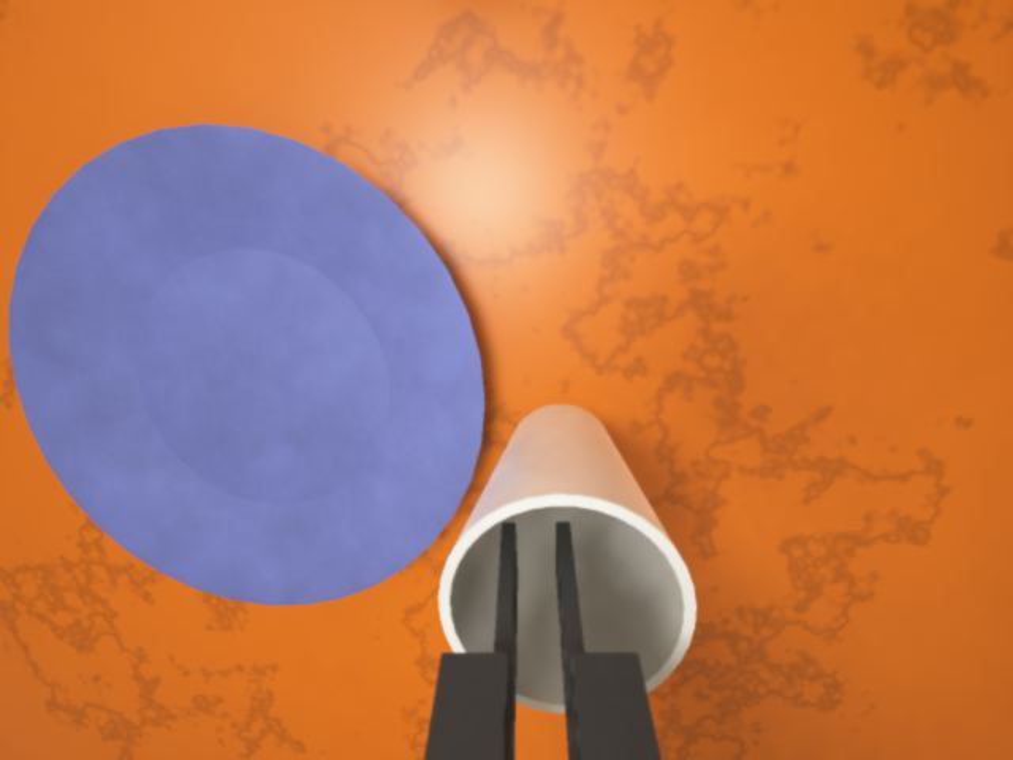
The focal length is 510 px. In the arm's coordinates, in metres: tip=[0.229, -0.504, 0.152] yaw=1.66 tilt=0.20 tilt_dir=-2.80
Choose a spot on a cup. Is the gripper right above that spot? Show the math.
Cup: pixel (605, 553)
Going straight down, the gripper lands at: (542, 447)
Error right in the image ≈ 0.025 m
Error up in the image ≈ -0.024 m
Image right, in the arm's axes = (cos(yaw), sin(yaw)) = (cos(1.66), sin(1.66)) = (-0.089, 0.996)
Image up, in the arm's axes = (-sin(yaw), cos(yaw)) = (-0.996, -0.089)
Move = error right * image right + error up * image up = 0.025 * (-0.089, 0.996) + (-0.024) * (-0.996, -0.089) = (0.022, 0.027) m
Target = tip + move = (0.229, -0.504) + (0.022, 0.027) = (0.251, -0.477) m
Distance to move = sqrt(0.022^2 + 0.027^2) = 0.035 m
Lined up (within 0.02 m)? 0.035 >= 0.02, so no
